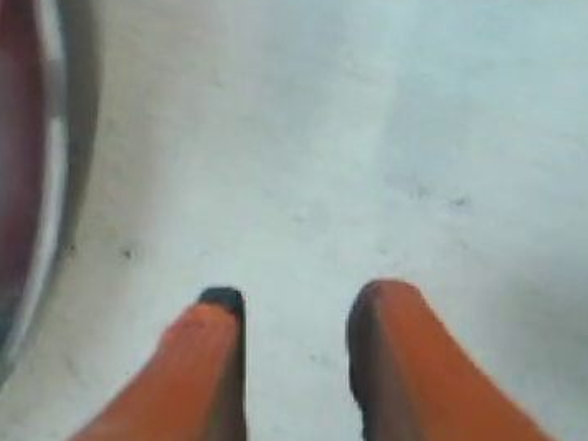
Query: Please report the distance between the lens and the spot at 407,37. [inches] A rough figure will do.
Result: 6 inches
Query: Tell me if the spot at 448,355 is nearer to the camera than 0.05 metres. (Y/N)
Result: N
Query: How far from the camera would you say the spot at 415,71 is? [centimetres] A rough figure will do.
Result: 14 centimetres
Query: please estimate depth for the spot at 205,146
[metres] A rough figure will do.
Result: 0.17 metres
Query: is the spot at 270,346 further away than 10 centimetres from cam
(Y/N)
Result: Y
